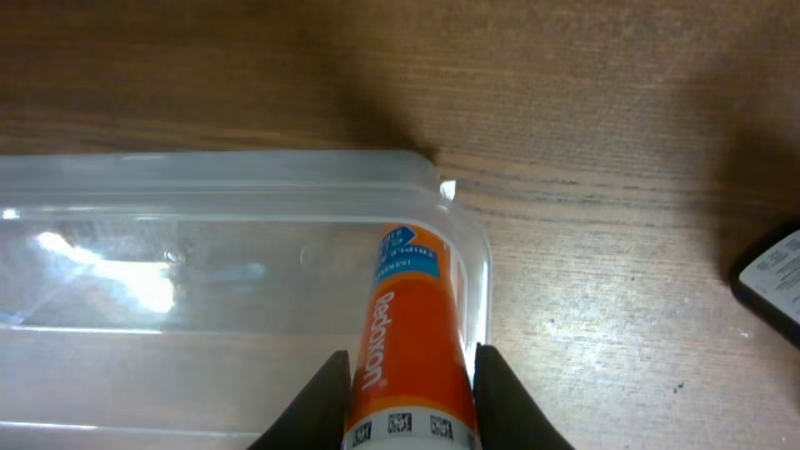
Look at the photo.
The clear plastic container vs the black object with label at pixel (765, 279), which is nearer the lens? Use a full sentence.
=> Checking the clear plastic container against the black object with label at pixel (765, 279), the one with less depth is the black object with label.
